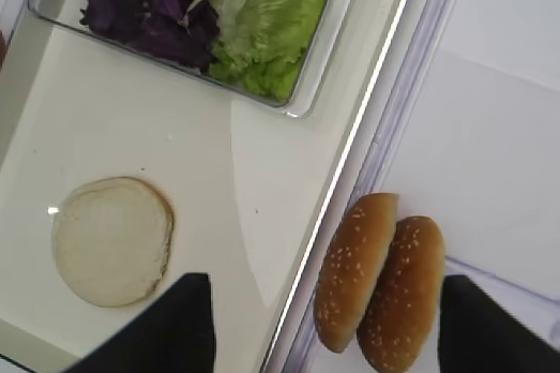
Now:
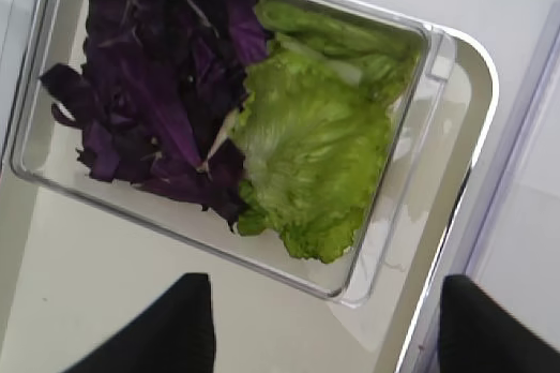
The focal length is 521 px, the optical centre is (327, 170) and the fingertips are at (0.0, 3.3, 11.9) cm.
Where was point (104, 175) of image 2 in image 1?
[102, 28]
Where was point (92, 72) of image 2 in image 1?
out of view
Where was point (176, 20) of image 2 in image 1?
out of view
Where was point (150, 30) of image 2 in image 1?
out of view
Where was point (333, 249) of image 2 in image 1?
[285, 91]
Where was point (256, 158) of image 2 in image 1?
[227, 17]
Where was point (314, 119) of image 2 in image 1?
out of view
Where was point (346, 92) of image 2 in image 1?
out of view
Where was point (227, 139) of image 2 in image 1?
out of view
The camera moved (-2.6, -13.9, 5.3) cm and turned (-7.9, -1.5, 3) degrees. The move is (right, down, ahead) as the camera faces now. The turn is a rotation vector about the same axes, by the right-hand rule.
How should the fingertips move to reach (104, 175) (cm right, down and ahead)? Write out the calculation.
Same point in image 1: (102, 28)
Lens distortion: small
Without the rotation = (102, 28) rotated by (7.9, 1.5, -3) degrees = (99, -38)
Shift in y = -38 - 175 = -213 px
Pixels from centre = -38 - 170 = -208 px
Depth = (focal length * move down - pixels from centre * move ahead) / shift = (521 * (-13.9) - (-208) * 5.3) / (-213) = (-7241.9 - (-1102.4)) / (-213) = -6139.5 / (-213) = 28.8 cm
Right of the camera = (x - centre x) * depth / focal length = (104 - 327) * 28.8 / 521 = -12.3 cm
Down from the camera = (y - centre y) * depth / focal length = (175 - 170) * 28.8 / 521 = 0.3 cm
Offset = (right, down, depth) - fingertips = (-12.3, 0.3, 28.8) - (0.0, 3.3, 11.9) = (-12.3, -3.0, 16.9) cm
Between the fingers? no
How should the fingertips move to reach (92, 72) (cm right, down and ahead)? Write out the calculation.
Same point in image 1: out of view, so can't triangulate
Depth by eye ~ 29.2 cm
Right of the camera ~ -13.0 cm
Down from the camera ~ -5.4 cm
Offset = (right, down, depth) - fingertips = (-13.0, -5.4, 29.2) - (0.0, 3.3, 11.9) = (-13.0, -8.7, 17.3) cm
Between the fingers? no
